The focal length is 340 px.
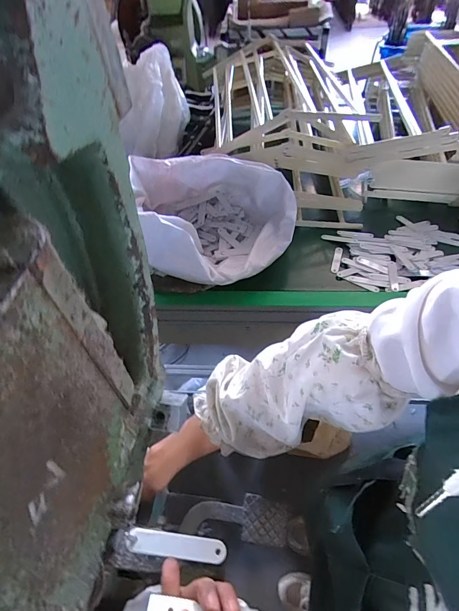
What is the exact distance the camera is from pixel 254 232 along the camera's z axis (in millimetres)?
828

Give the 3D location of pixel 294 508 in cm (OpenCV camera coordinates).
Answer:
(21.8, 67.9, 112.5)

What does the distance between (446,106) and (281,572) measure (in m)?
1.57

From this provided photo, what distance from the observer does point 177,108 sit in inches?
40.21

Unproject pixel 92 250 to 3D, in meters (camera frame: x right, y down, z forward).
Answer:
(-0.073, -0.029, 0.180)

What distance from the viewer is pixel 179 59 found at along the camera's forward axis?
166.3 cm

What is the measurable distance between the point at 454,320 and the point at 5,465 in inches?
9.32

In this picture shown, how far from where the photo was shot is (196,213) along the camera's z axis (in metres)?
0.88

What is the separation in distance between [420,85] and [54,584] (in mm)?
1529

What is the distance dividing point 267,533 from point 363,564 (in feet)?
2.73

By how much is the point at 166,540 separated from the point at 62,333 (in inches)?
10.99

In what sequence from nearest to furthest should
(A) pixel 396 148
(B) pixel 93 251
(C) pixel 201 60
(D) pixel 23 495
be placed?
(D) pixel 23 495
(B) pixel 93 251
(A) pixel 396 148
(C) pixel 201 60

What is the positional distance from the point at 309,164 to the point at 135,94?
509 millimetres

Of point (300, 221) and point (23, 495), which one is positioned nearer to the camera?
point (23, 495)

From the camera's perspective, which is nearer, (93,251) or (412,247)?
(93,251)

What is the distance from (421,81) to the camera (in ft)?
3.80

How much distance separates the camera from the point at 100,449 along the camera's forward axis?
14.3cm

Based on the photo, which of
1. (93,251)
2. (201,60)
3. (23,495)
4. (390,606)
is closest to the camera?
(23,495)

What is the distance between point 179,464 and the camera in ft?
1.36

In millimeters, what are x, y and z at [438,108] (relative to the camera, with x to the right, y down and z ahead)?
(691, -653, 1111)

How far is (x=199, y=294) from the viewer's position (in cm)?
75.5

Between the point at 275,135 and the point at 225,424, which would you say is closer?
the point at 225,424

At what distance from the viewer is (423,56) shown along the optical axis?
1.12m
